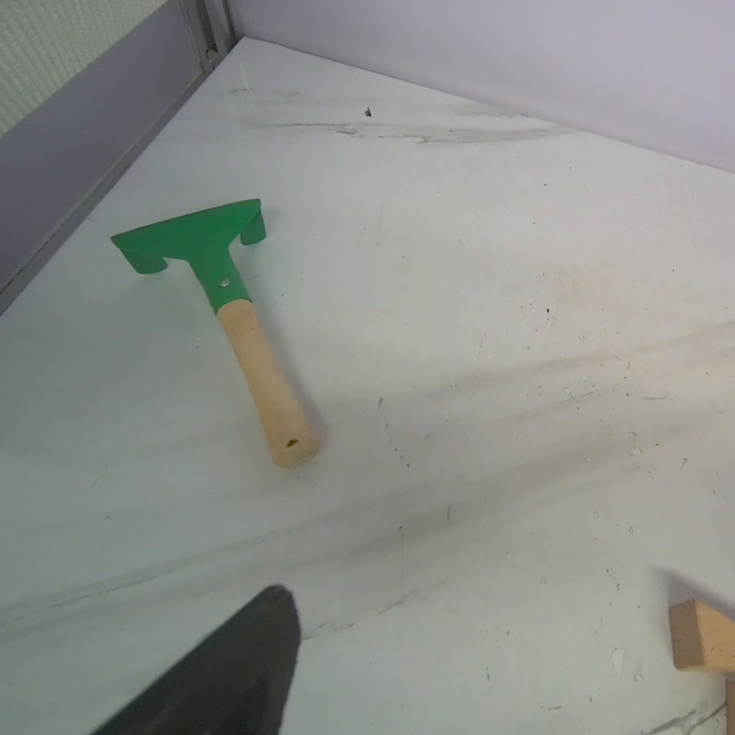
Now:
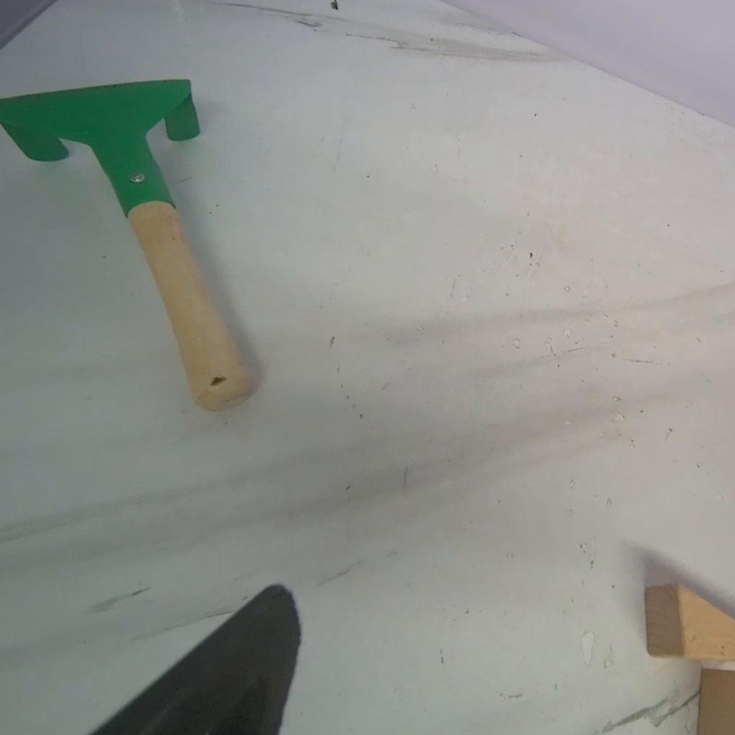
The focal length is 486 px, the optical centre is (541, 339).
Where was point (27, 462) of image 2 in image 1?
[148, 519]
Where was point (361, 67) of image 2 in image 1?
[392, 163]
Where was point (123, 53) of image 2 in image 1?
[203, 178]
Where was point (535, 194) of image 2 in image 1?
[549, 256]
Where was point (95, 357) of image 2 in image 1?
[194, 430]
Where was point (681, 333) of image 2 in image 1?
[690, 369]
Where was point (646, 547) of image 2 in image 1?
[669, 570]
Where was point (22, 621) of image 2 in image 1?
[151, 649]
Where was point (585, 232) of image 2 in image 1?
[595, 285]
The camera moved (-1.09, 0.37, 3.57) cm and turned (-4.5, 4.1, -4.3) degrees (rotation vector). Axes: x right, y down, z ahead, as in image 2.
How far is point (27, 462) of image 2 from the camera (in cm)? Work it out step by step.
Match in image 1: (148, 519)
Lens distortion: small, but non-square pixels can throw off triangulation
Depth by eye ≈ 18.2 cm
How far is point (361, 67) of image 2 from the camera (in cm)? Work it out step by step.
Match in image 1: (392, 163)
Lens distortion: small, but non-square pixels can throw off triangulation
Depth by eye ≈ 33.7 cm
